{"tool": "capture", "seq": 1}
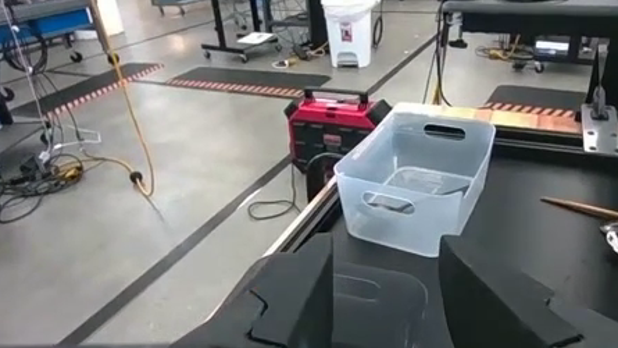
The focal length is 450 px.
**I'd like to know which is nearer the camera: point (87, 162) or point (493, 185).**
point (493, 185)

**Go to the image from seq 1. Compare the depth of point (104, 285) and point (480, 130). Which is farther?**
point (104, 285)

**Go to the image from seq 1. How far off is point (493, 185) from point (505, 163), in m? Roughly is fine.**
0.07

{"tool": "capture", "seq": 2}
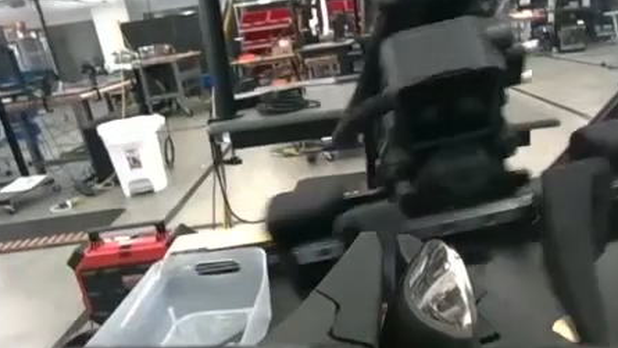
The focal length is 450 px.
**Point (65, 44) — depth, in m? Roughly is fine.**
4.88

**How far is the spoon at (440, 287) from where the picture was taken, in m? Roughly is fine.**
0.07

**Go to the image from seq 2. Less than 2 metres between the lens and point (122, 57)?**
no

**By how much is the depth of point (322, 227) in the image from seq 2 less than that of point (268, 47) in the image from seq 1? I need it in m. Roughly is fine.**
4.40

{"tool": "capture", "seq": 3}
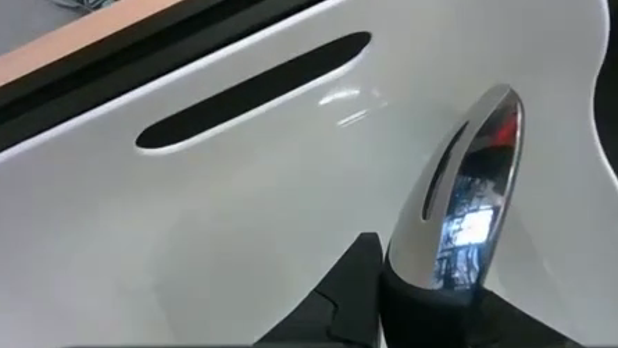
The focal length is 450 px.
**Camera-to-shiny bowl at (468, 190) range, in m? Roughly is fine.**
0.07

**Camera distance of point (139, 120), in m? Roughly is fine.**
0.09

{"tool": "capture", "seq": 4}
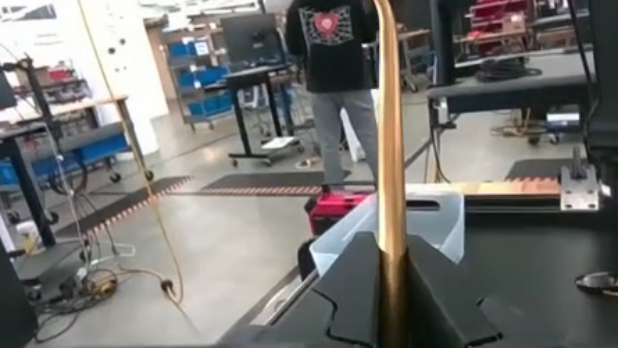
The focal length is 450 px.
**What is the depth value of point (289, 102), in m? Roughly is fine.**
4.94

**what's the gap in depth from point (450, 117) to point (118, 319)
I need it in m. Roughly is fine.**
1.24

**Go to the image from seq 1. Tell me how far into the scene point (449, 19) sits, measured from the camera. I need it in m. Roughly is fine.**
1.01

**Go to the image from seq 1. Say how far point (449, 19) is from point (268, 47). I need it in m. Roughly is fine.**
3.78

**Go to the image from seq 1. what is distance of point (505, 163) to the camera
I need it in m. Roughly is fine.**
0.61

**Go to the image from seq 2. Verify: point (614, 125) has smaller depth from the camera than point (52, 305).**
yes

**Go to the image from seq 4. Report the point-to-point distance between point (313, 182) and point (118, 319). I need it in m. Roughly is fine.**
1.83

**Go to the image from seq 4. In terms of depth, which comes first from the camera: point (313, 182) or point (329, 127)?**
point (329, 127)

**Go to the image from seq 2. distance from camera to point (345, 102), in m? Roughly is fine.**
1.06

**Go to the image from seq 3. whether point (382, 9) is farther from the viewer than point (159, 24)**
no

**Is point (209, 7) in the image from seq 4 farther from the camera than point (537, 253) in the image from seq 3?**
yes

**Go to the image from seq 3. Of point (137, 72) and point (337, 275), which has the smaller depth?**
point (337, 275)

